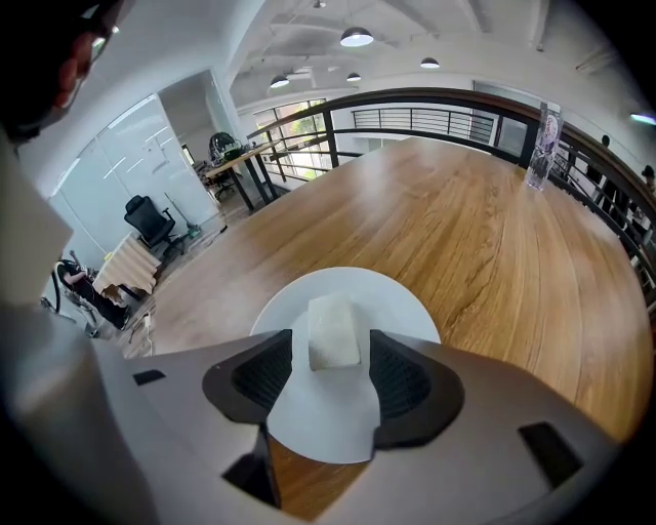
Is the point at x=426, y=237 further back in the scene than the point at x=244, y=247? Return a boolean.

False

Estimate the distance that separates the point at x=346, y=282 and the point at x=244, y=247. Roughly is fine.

18cm.

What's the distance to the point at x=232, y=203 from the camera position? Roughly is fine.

242cm.

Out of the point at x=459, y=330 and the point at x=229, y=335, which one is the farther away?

The point at x=229, y=335.

